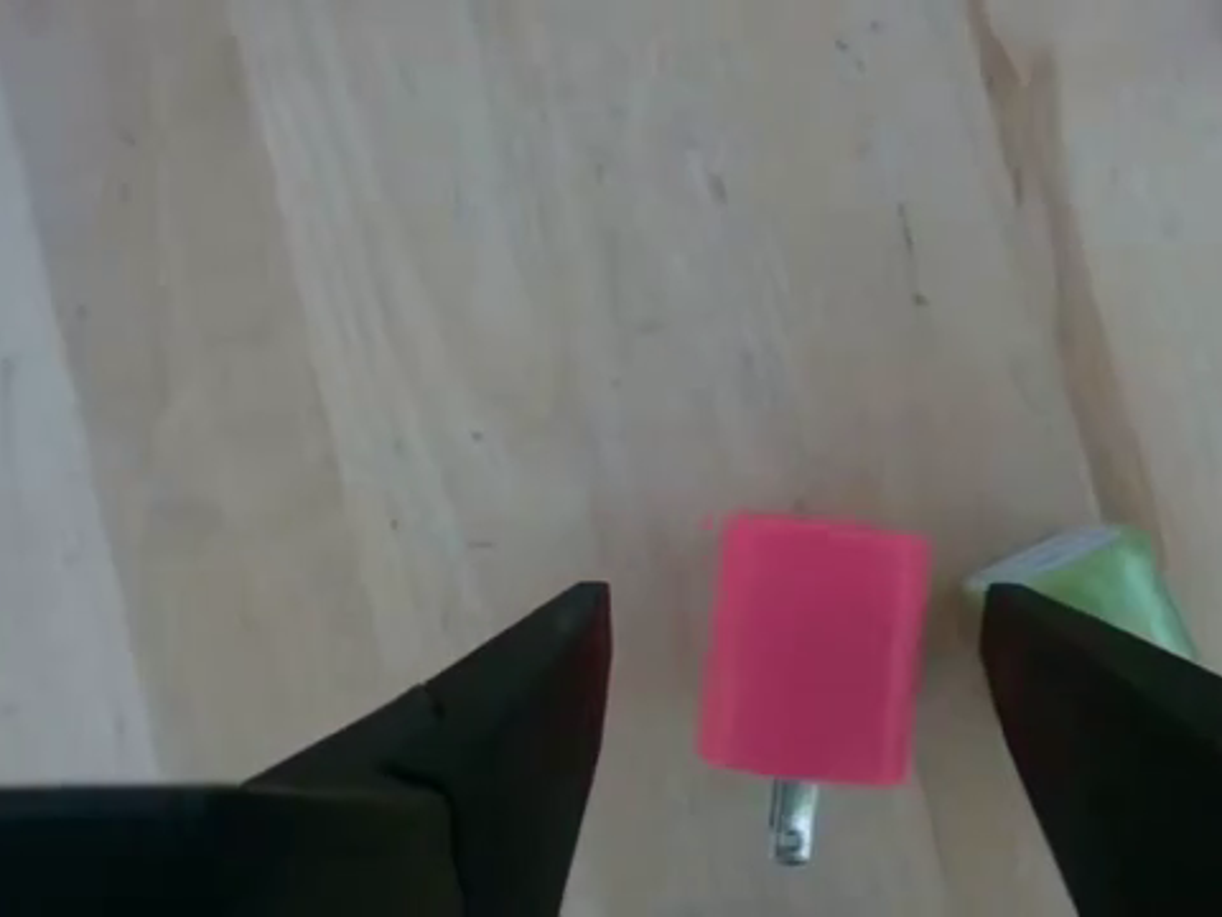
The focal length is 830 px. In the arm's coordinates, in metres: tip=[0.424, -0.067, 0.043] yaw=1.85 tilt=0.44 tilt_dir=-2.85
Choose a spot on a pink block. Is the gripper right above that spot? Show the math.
Pink block: at (823, 582)
Going straight down, the gripper lands at: (787, 601)
Gap right in the picture ≈ 0.006 m
Gap up in the picture ≈ 0.002 m
Picture right, in the arm's axes = (cos(yaw), sin(yaw)) = (cos(1.85), sin(1.85)) = (-0.276, 0.961)
Picture up, in the arm's axes = (-sin(yaw), cos(yaw)) = (-0.961, -0.276)
Move = gap right * picture right + gap up * picture up = 0.006 * (-0.276, 0.961) + 0.002 * (-0.961, -0.276) = (-0.004, 0.005) m
New position = tip + move = (0.424, -0.067) + (-0.004, 0.005) = (0.420, -0.062) m
Distance to move = sqrt((-0.004)^2 + 0.005^2) = 0.006 m
Lined up (within 0.02 m)? 0.006 < 0.02, so yes
